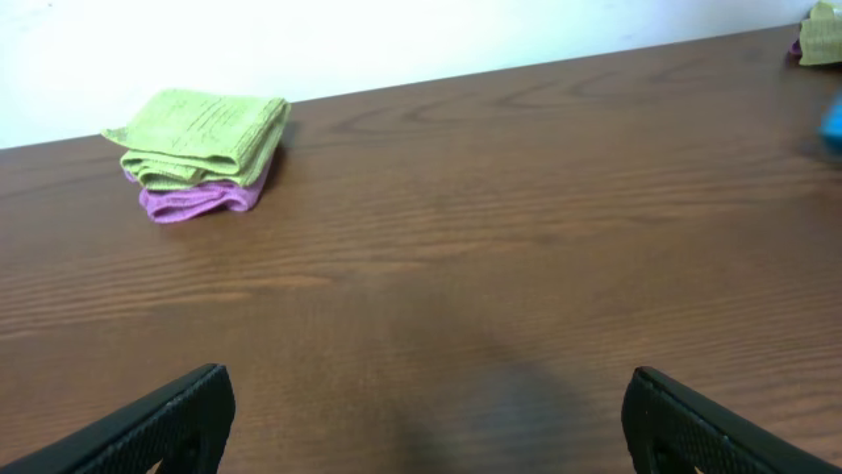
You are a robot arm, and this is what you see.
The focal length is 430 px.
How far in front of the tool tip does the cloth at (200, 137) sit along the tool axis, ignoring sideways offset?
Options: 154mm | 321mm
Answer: 321mm
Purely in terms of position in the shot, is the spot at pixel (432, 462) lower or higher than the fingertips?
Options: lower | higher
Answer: lower
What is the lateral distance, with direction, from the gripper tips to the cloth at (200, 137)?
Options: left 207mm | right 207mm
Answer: left 207mm
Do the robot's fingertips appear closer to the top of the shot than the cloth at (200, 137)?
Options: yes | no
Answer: no
